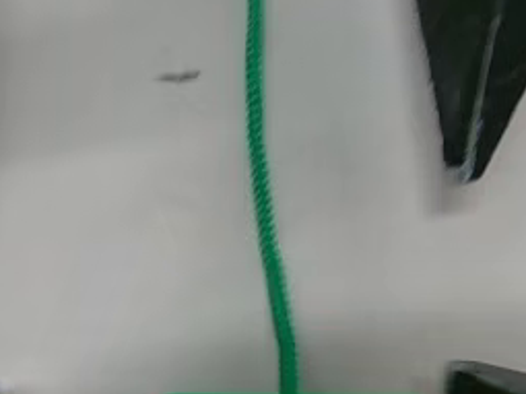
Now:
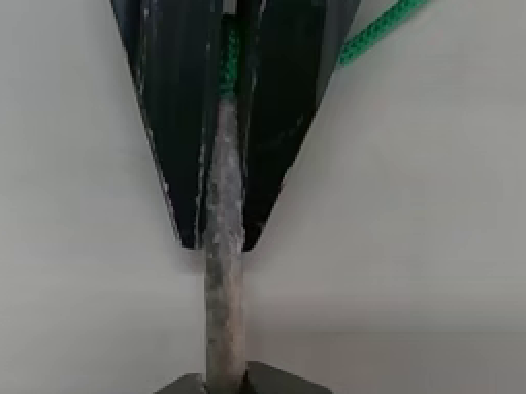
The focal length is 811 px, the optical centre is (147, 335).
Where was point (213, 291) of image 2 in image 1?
moved
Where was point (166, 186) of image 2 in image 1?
moved
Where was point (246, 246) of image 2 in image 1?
moved
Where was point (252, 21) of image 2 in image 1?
moved
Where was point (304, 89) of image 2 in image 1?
moved
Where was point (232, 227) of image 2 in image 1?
moved
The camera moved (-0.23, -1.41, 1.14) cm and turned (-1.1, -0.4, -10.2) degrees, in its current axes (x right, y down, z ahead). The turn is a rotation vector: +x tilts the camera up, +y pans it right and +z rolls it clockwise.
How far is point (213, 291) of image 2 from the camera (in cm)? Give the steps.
Same point in image 1: it moved, so can't triangulate
Estimated depth ~ 9.8 cm
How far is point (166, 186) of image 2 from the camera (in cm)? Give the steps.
Same point in image 1: it moved, so can't triangulate
Estimated depth ~ 9.5 cm
